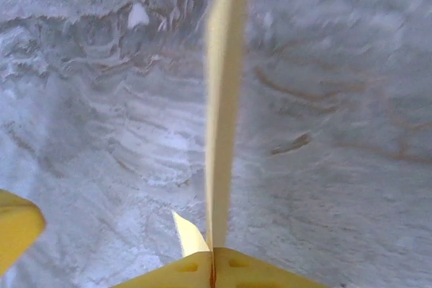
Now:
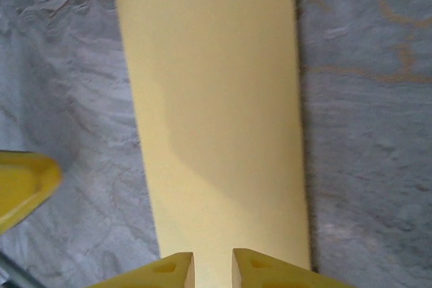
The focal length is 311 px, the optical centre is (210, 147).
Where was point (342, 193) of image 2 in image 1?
[359, 229]
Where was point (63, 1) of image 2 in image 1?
[122, 61]
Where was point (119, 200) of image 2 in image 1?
[152, 231]
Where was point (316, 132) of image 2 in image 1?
[342, 186]
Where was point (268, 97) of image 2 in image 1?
[307, 159]
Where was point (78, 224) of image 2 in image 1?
[95, 254]
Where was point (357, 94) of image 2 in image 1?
[372, 164]
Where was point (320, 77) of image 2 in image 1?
[347, 150]
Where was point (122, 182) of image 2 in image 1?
[159, 215]
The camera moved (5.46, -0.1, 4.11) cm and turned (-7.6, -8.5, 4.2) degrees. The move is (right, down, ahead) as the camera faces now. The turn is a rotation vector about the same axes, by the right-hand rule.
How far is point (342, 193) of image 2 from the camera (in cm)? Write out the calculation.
In image 1: (359, 229)
Lens distortion: small
Without the rotation = (359, 229) rotated by (7.6, 8.5, -4.2) degrees = (421, 178)
Parallax in x = 421 − 342 = 79 px
Pixels from centre = 421 − 210 = 211 px
Depth = (focal length × move right − pixels from centre × move ahead) ÷ parallax = (311 × 5.46 − 211 × 4.11) ÷ 79 = (1698.06 − 867.21) ÷ 79 = 830.85 ÷ 79 = 10.5 cm
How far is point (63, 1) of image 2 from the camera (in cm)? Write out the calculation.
In image 1: (122, 61)
Lens distortion: small
Without the rotation = (122, 61) rotated by (7.6, 8.5, -4.2) degrees = (160, 23)
Parallax in x = 160 − 63 = 97 px
Pixels from centre = 160 − 210 = -50 px
Depth = (focal length × move right − pixels from centre × move ahead) ÷ parallax = (311 × 5.46 − (-50) × 4.11) ÷ 97 = (1698.06 − (-205.5)) ÷ 97 = 1903.56 ÷ 97 = 19.6 cm
